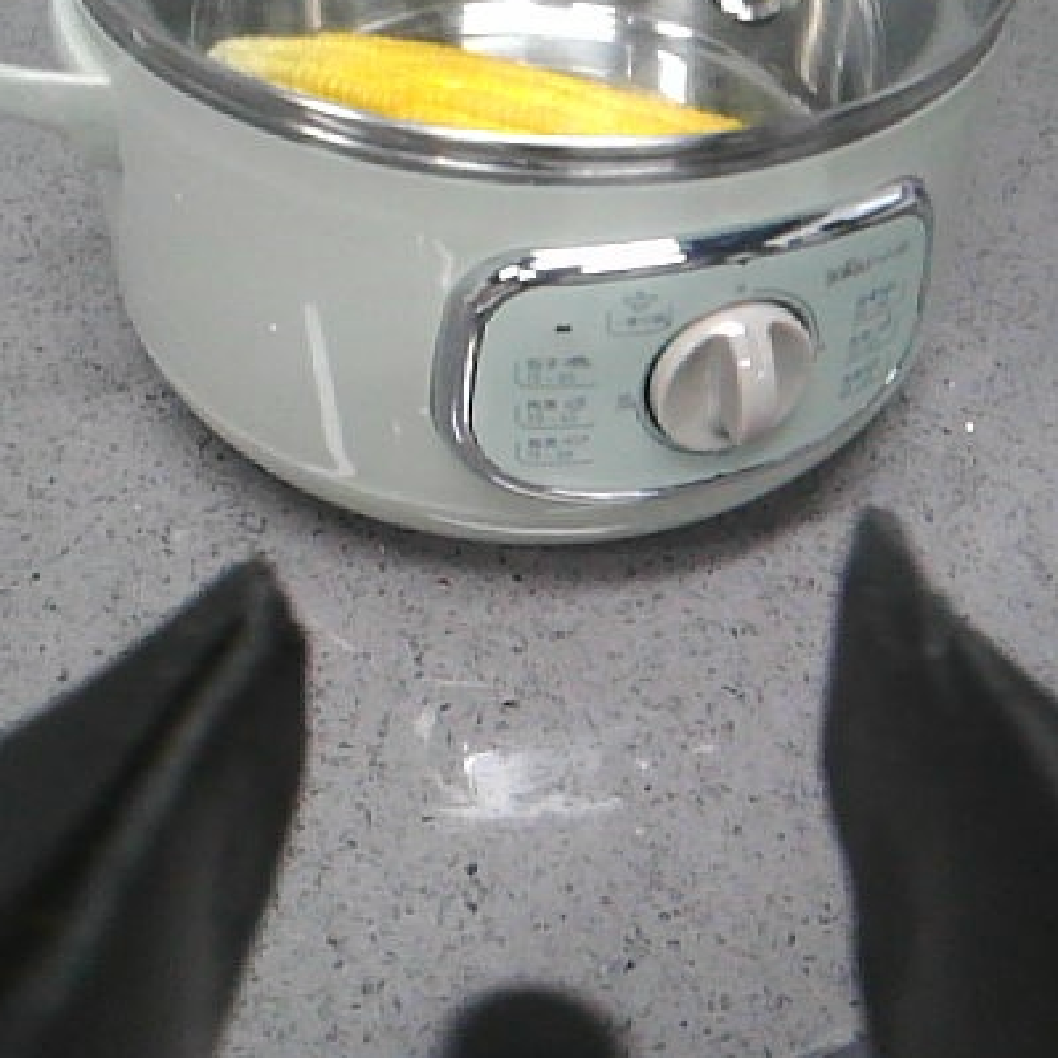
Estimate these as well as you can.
Q: If you measured from the camera, would the yellow corn or the knob at (727, 385) be closer?
A: knob
Q: I'm about to grab the knob at (727, 385). How wide is it, in cm?
A: 3.8
Q: Please determine how far apart the pot at (473, 332) and the yellow corn at (430, 83) are. Measure in cm.
A: 10.2
